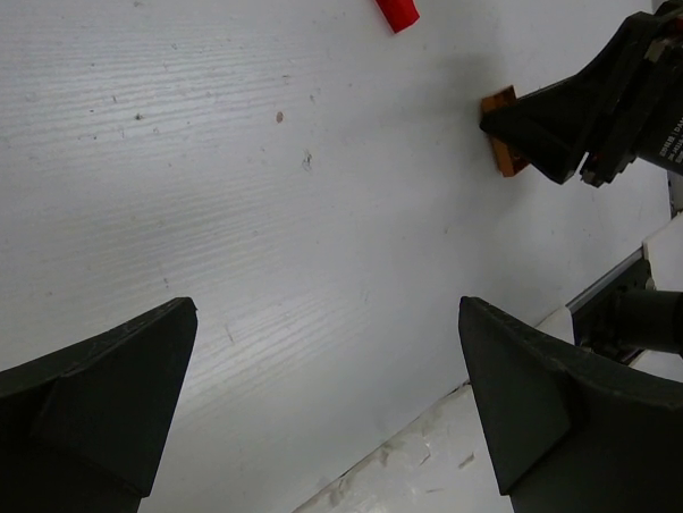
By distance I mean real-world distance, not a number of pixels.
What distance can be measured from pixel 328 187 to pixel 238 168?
55 millimetres

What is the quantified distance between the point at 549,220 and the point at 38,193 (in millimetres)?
383

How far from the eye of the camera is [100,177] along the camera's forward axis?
0.599ft

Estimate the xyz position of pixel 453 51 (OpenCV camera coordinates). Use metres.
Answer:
(0.080, -0.146, 0.316)

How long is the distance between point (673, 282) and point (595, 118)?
459 mm

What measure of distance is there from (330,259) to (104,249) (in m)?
0.116

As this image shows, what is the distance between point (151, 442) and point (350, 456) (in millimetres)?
173

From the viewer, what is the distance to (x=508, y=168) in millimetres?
344

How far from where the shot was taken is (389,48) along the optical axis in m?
0.279

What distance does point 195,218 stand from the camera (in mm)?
207

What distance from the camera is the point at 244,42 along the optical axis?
22.0cm

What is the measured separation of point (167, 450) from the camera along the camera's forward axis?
200mm

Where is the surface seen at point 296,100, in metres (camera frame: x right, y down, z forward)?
(-0.024, -0.084, 0.239)

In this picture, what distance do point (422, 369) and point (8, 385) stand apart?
258 mm

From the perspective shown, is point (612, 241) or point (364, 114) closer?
point (364, 114)

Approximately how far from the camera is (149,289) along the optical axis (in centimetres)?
19.5

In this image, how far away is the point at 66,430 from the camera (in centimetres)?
8.1

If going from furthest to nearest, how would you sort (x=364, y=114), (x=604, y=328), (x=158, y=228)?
1. (x=604, y=328)
2. (x=364, y=114)
3. (x=158, y=228)

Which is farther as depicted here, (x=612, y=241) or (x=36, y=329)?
(x=612, y=241)

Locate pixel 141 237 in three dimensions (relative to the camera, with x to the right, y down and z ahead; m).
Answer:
(-0.087, -0.008, 0.192)

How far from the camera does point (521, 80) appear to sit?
1.212 feet

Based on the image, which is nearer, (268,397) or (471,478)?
(268,397)

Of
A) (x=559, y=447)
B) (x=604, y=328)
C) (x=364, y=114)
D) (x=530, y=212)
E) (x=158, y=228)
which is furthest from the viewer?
(x=604, y=328)
